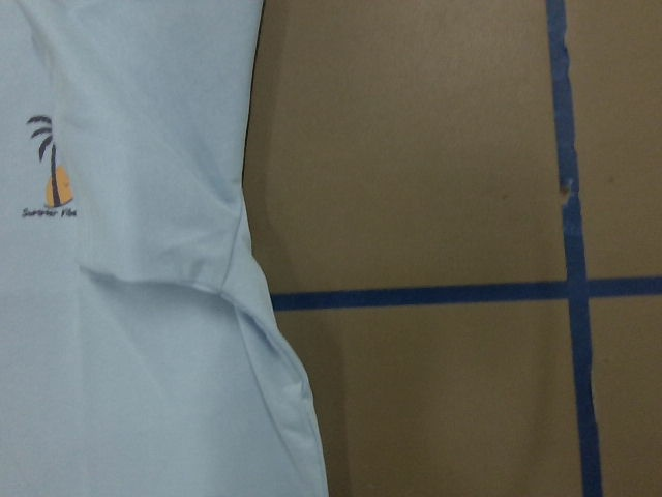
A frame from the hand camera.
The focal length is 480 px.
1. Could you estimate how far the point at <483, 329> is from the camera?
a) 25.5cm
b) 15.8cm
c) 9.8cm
a
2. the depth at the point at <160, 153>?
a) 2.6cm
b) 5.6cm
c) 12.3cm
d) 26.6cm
d
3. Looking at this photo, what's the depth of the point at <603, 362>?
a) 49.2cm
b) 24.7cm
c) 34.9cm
b
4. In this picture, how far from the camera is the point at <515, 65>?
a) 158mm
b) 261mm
b
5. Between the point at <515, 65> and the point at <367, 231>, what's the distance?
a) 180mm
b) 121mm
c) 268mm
b
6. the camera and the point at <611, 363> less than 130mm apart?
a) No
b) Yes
a
